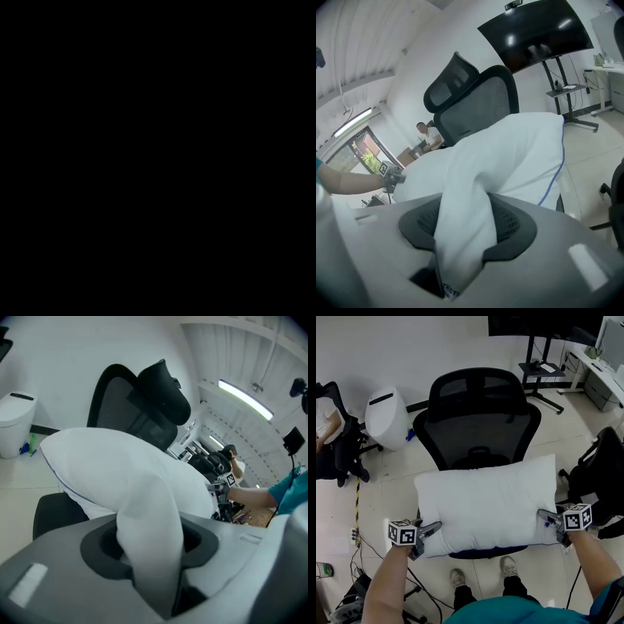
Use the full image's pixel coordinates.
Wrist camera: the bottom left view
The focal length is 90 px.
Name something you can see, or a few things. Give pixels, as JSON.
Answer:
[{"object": "cushion", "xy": [117, 466]}]

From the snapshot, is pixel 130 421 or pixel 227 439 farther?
pixel 227 439

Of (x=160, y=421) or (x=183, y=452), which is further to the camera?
(x=183, y=452)

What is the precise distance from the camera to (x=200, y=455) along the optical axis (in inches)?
31.73

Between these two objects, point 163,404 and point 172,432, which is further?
point 172,432

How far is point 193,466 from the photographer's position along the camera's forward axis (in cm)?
85.7

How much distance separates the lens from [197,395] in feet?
7.571

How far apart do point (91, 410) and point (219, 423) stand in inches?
166.60

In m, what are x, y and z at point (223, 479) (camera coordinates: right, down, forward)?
(0.349, 0.050, 0.393)

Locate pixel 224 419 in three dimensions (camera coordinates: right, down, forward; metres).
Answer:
(2.635, -1.859, 2.634)

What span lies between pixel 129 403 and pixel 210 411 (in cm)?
410.0

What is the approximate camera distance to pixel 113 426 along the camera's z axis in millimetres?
336

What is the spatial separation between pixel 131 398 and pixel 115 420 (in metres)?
0.110

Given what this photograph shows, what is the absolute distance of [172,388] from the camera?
0.336m

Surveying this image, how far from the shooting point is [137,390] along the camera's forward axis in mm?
282

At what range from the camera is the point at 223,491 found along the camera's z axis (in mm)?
385

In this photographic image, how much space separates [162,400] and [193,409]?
342.1 cm

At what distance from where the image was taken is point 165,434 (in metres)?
0.542
